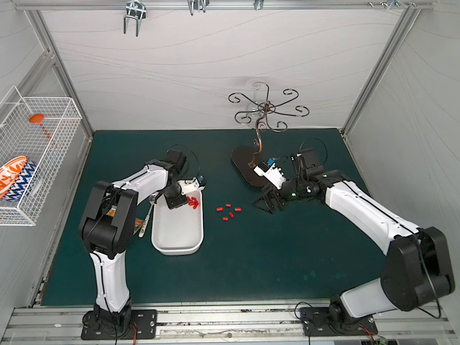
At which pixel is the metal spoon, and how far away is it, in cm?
(140, 233), 91.6 cm
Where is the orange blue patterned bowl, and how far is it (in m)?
(10, 184), 0.582 m
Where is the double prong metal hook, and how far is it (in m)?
(136, 9), 0.794 m
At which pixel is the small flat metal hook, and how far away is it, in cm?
(259, 1), 79.4 cm
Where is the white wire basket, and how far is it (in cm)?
(5, 174), 66.2 cm
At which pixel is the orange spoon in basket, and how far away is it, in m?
(38, 118), 0.809 m
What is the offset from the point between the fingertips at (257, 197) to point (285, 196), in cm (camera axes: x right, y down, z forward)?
6.2, -1.8, -9.6
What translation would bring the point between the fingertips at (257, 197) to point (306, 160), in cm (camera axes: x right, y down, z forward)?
9.9, -12.1, -15.8
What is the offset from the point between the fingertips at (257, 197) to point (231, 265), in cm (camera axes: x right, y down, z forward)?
-8.0, 21.9, 1.8
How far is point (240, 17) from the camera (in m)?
0.880
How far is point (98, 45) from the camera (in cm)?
95.2
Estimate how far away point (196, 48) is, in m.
0.951
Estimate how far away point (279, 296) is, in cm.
80.8
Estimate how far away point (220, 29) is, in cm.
91.2
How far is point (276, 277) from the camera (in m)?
0.834
